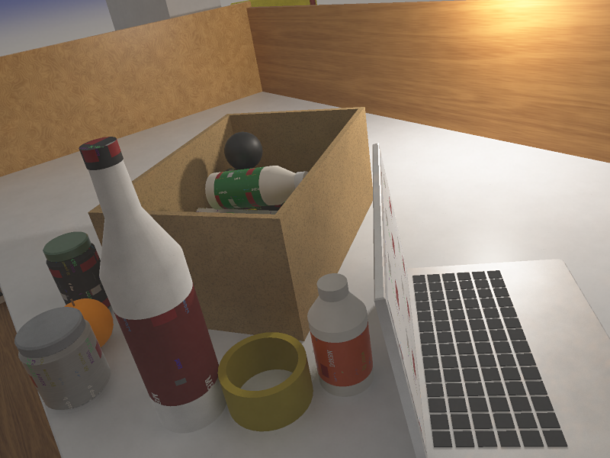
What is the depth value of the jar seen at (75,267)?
0.684 m
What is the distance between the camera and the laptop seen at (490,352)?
0.536 m
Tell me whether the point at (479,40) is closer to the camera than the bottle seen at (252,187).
no
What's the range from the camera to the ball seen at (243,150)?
0.800 m
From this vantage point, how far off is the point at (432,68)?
1.130 m
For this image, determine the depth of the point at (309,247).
0.617 m
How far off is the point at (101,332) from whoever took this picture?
0.637 m
